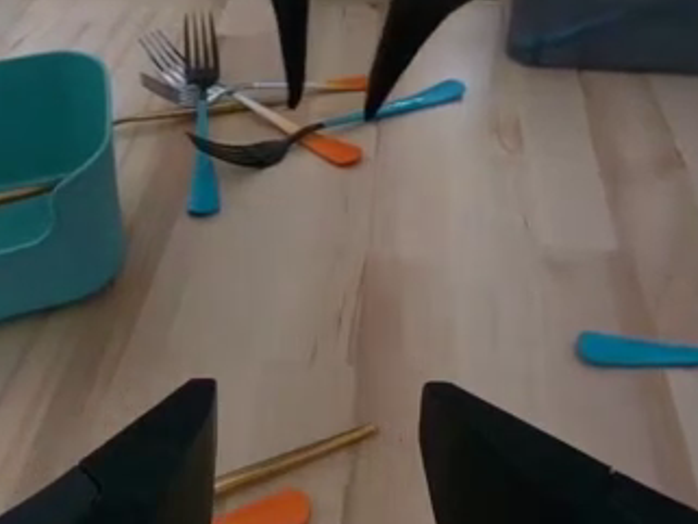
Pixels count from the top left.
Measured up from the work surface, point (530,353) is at 0.0 centimetres.
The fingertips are 17.0 centimetres off the work surface.
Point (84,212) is 5.9 centimetres above the work surface.
